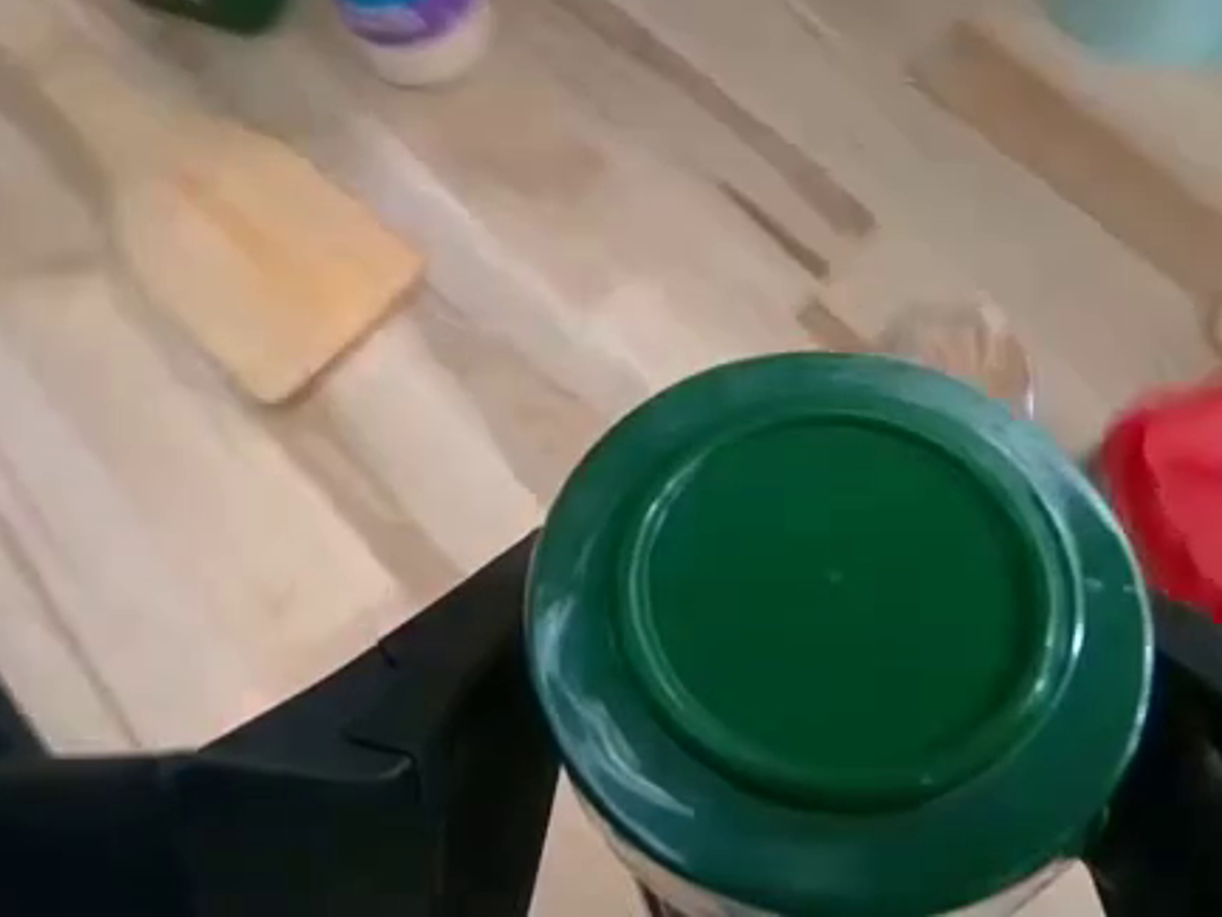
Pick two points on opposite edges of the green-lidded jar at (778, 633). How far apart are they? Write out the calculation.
Real size: about 4.7 cm
Edges: (528, 630), (1149, 639)
Size in pixels = sqrt((1149 - 528)^2 + (639 - 630)^2) = 621 px
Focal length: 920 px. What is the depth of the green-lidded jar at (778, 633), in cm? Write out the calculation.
Distance = focal length * real size / size in pixels = 920 * 4.7 / 621 = 7.0 cm
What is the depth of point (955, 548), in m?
0.07
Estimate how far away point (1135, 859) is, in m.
0.08
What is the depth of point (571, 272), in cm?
28.3
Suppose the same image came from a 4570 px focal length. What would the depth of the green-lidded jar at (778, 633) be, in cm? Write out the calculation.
Distance = focal length * real size / size in pixels = 4570 * 4.7 / 621 = 34.6 cm
